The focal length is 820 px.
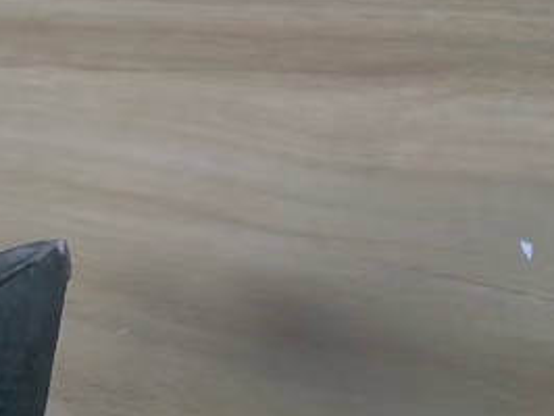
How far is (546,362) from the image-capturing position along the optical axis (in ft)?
0.407

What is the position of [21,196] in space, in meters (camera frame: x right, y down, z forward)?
(-0.053, -0.002, 0.171)

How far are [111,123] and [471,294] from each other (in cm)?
8.6

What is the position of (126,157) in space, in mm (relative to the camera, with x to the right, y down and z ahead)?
(-31, -11, 170)

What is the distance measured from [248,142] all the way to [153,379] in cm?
5.2

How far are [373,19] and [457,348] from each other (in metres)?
0.079

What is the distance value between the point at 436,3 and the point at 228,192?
0.204 ft

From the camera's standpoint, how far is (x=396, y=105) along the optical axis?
161mm

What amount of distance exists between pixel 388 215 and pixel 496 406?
0.040 m

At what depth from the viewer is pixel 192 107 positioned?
17.4 centimetres

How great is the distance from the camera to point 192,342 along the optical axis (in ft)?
0.463

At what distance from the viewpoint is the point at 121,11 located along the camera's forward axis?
19.8 cm

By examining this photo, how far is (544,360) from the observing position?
124 millimetres

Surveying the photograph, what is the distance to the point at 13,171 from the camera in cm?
17.5

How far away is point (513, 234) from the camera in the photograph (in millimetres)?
139

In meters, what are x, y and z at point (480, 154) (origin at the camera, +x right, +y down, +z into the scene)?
(0.037, -0.010, 0.150)

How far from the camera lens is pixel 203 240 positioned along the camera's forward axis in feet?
0.503
